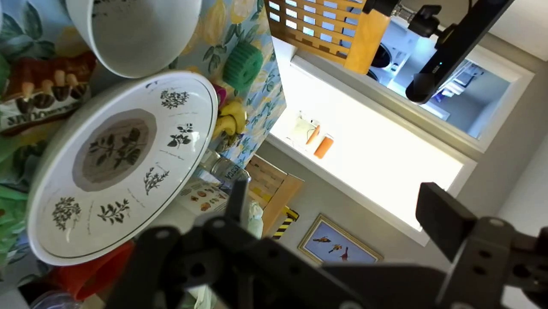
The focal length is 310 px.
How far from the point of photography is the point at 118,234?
1.681 ft

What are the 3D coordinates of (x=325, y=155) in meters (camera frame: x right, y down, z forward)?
(0.574, 0.005, 3.586)

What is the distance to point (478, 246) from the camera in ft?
0.313

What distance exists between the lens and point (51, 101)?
32.2 centimetres

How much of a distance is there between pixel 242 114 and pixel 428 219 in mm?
616

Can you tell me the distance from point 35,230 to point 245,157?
2.433 ft

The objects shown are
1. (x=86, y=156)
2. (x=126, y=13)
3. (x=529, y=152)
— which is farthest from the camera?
(x=529, y=152)

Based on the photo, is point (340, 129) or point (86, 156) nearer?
point (86, 156)

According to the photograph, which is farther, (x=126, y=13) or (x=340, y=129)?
(x=340, y=129)

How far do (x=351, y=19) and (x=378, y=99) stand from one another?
2.668m

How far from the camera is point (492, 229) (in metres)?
0.113

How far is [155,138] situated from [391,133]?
3.158m

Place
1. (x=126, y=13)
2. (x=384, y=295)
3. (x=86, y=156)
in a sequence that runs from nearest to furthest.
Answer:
(x=384, y=295) → (x=126, y=13) → (x=86, y=156)

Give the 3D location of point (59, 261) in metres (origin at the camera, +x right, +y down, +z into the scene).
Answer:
(-0.269, 0.132, 0.393)

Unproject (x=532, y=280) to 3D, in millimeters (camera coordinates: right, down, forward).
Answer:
(93, 45, 114)

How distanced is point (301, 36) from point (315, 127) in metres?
2.592

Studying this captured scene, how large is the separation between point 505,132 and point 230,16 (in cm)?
327.0

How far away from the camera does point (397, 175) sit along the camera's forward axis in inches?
132.24

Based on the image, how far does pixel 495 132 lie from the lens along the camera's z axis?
295.8 centimetres

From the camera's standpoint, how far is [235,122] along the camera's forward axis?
0.724 meters

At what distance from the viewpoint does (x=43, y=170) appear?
1.066 ft

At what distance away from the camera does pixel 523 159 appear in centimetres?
287.0

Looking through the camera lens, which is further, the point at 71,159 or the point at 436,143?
the point at 436,143
